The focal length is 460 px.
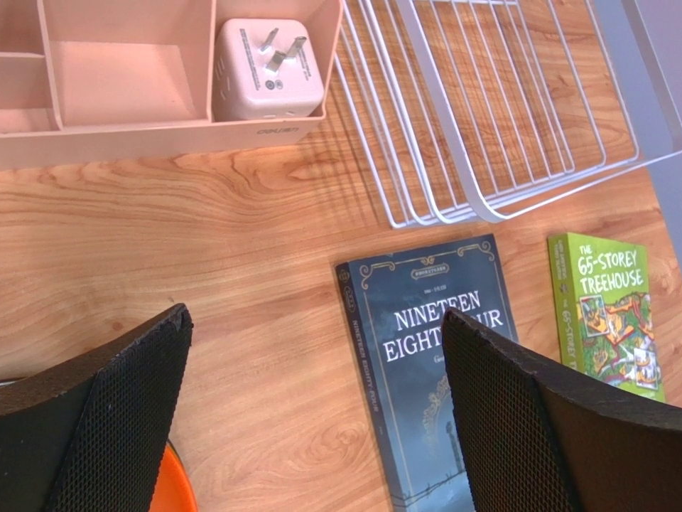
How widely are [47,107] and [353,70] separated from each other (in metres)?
0.241

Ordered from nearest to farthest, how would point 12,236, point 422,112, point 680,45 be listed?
point 12,236 → point 422,112 → point 680,45

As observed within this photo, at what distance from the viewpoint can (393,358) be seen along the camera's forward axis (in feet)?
1.097

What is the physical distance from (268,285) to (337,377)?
82mm

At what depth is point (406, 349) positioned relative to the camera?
0.341 meters

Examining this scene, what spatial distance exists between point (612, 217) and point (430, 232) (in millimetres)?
301

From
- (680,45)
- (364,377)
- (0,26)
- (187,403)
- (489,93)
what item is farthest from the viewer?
(680,45)

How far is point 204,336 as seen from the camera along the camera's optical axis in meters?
0.282

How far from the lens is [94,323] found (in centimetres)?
25.0

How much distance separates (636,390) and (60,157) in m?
0.541

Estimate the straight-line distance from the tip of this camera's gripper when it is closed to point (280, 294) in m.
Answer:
0.170

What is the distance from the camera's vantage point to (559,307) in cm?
47.1

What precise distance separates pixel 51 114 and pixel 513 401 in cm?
25.3

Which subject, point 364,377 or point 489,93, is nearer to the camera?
point 364,377

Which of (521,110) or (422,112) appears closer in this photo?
(422,112)

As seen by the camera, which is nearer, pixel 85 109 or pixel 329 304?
pixel 85 109

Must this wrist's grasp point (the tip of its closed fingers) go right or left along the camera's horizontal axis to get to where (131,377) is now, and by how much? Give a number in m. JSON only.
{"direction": "left", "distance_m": 0.038}

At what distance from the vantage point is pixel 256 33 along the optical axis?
10.75 inches

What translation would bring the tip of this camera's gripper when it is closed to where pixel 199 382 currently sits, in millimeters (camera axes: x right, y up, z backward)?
(-77, -56, -126)

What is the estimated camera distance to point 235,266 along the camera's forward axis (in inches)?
11.89

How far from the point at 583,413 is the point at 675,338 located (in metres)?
0.650

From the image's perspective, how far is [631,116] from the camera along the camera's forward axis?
66.4 cm

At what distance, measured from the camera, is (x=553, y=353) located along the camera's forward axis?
0.459 meters

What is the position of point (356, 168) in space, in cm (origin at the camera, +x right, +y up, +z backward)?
(1.2, 7.0, -37.3)

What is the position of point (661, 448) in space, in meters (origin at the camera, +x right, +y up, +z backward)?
(0.038, -0.023, -0.056)

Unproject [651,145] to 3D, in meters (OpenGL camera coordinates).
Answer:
(0.433, 0.155, -0.664)

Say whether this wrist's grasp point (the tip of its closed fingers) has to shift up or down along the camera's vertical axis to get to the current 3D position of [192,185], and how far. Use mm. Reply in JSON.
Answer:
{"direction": "up", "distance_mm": 66}
